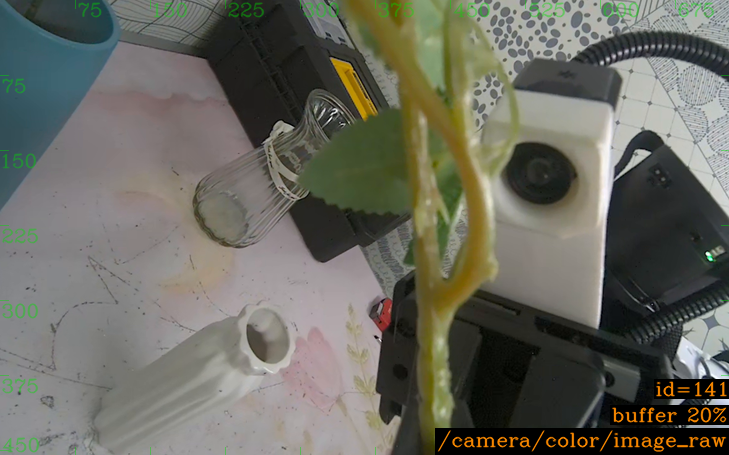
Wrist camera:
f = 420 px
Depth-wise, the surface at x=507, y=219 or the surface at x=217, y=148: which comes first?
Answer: surface at x=507, y=219
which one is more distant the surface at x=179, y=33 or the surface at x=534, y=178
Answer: surface at x=179, y=33
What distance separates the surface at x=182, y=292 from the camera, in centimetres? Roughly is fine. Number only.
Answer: 51
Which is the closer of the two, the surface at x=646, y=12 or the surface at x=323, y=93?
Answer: surface at x=323, y=93
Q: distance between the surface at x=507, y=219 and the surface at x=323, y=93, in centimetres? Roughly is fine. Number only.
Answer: 42
